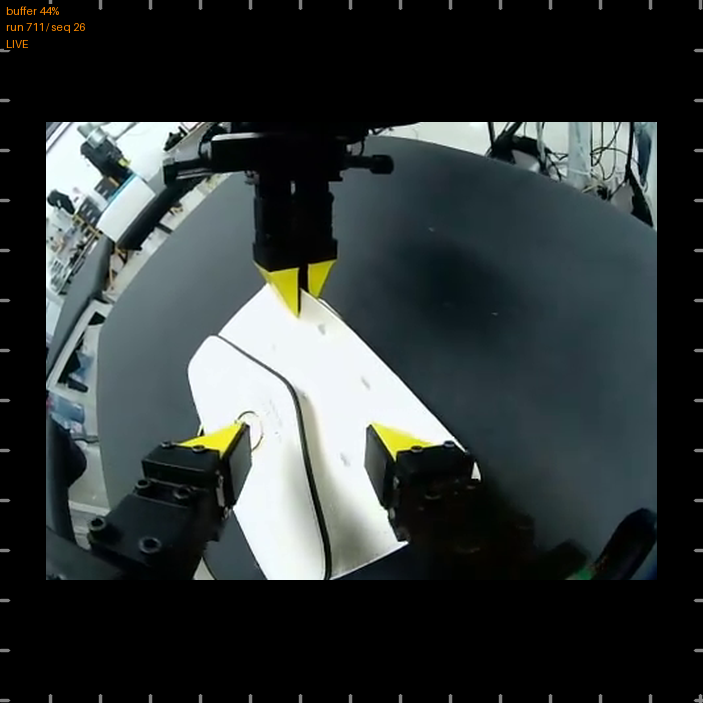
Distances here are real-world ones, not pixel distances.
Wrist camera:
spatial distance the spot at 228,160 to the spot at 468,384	19.6 centimetres.
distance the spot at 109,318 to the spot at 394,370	70.4 centimetres.
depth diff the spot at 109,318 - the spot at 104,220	-33.7 centimetres.
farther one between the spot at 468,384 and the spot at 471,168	The spot at 471,168.
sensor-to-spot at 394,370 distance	20.3 centimetres.
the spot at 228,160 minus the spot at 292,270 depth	-6.3 centimetres.
